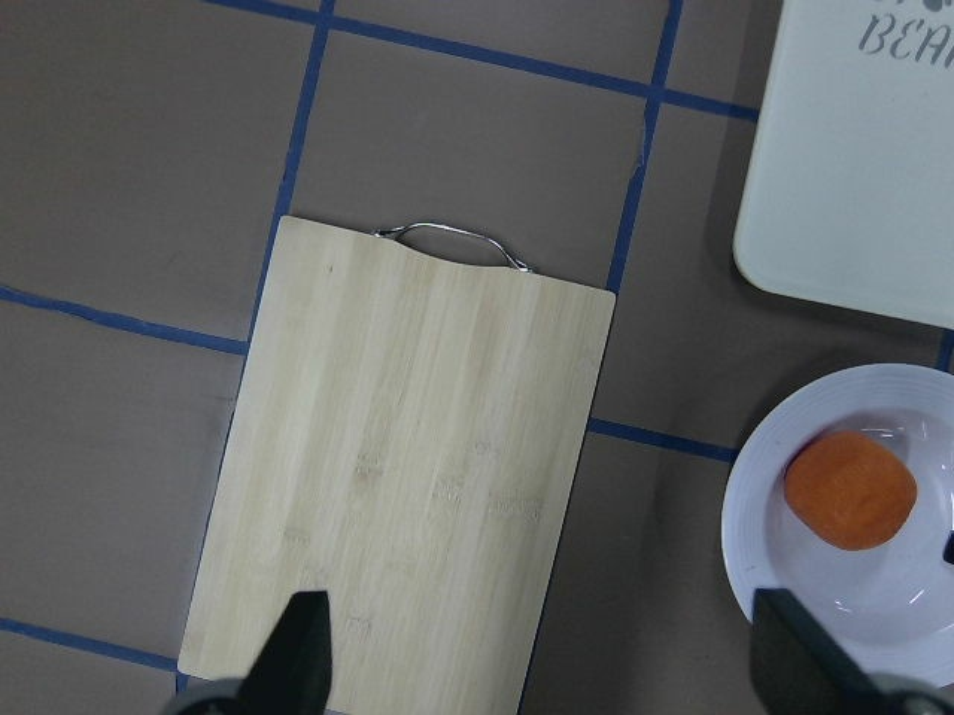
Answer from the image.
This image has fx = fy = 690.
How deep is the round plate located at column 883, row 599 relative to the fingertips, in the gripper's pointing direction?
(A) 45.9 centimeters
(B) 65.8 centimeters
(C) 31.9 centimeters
(C)
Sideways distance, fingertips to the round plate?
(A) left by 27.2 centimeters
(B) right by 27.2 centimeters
(B)
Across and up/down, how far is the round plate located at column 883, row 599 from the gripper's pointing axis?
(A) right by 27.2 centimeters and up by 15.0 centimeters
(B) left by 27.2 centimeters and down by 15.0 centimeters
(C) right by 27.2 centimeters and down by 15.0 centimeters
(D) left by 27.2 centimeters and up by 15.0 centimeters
(C)
